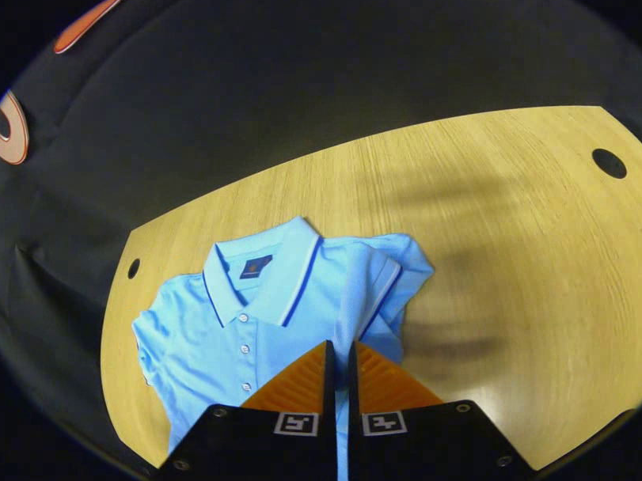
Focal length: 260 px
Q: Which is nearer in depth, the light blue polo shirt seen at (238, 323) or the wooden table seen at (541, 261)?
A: wooden table
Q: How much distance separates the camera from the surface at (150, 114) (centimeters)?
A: 21.4
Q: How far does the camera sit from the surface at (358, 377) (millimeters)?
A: 97
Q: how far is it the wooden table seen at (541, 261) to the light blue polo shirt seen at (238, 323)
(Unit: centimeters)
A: 29.6
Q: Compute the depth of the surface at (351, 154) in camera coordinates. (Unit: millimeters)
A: 313
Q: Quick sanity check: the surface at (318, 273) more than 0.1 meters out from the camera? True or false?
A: true
